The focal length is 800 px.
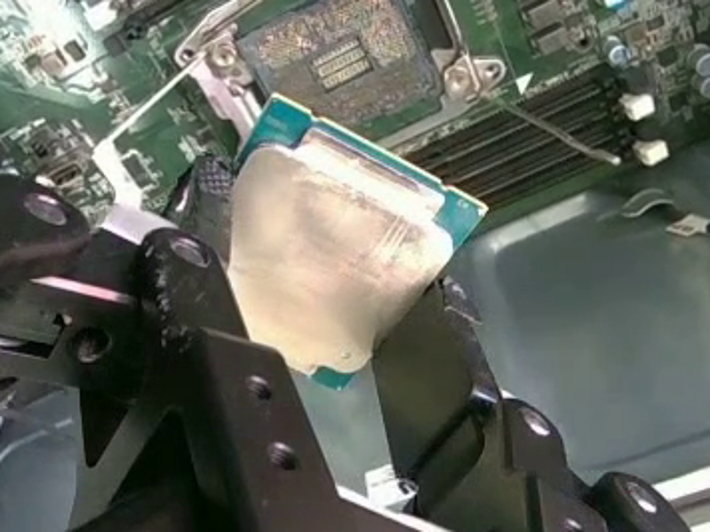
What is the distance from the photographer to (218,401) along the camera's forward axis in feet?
0.264

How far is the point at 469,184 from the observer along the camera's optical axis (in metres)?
0.317

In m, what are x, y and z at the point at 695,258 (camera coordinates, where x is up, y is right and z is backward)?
(0.002, 0.113, -0.278)

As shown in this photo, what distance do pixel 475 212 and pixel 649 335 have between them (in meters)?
0.136

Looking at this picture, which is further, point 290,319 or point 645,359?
point 645,359

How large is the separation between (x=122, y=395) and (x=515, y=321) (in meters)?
0.201

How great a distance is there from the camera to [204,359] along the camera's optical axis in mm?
86

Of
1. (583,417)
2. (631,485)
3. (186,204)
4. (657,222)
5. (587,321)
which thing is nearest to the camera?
(631,485)

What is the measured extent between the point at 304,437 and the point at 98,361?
37 millimetres

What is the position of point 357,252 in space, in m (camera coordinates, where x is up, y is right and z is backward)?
(0.002, 0.000, -0.147)

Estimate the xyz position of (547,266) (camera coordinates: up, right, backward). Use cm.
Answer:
(0.0, 7.2, -30.8)

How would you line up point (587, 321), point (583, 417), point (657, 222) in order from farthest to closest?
point (657, 222), point (587, 321), point (583, 417)

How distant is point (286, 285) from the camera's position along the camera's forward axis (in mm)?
150

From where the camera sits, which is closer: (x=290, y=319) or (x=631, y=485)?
(x=631, y=485)

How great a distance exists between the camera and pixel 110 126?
293 mm

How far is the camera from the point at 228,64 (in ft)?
0.912

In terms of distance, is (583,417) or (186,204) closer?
(186,204)

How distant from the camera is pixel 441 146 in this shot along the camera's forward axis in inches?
12.11

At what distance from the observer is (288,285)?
0.150m

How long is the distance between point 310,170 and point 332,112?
0.531 feet

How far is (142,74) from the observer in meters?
0.284

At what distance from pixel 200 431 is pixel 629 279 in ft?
0.760

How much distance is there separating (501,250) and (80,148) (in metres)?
0.170
